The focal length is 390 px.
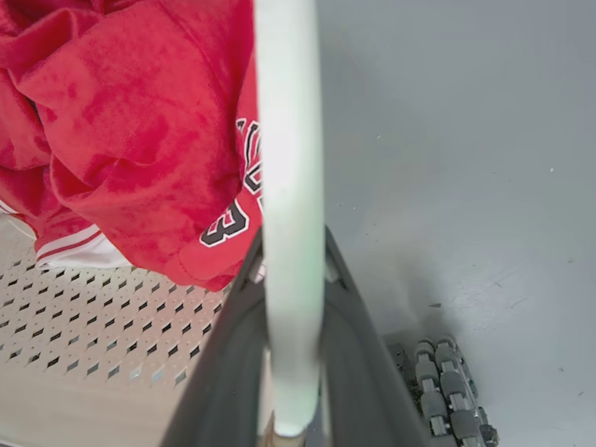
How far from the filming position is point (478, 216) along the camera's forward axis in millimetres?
431

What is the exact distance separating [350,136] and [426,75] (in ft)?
0.33

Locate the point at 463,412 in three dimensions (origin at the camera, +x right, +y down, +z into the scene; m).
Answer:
(0.144, 0.165, 0.343)

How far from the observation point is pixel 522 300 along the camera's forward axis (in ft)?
1.46

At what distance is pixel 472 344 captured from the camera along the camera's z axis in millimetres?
471

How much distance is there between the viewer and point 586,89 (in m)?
0.38

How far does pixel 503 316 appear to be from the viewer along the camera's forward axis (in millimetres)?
455

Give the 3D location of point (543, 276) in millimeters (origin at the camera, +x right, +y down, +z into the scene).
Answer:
(272, 59, 434)

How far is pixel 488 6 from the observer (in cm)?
37.6

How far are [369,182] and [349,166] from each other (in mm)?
30

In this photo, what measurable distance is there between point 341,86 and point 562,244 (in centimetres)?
29.6

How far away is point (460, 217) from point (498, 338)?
156 mm

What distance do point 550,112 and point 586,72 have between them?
1.92 inches

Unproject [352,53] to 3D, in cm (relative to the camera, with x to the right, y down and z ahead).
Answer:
(5.8, -18.5, 41.0)

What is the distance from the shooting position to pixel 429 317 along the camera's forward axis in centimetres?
47.4

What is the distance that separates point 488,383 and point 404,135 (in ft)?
1.05

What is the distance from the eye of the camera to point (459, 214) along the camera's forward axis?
435mm

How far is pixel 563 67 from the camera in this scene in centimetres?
37.7
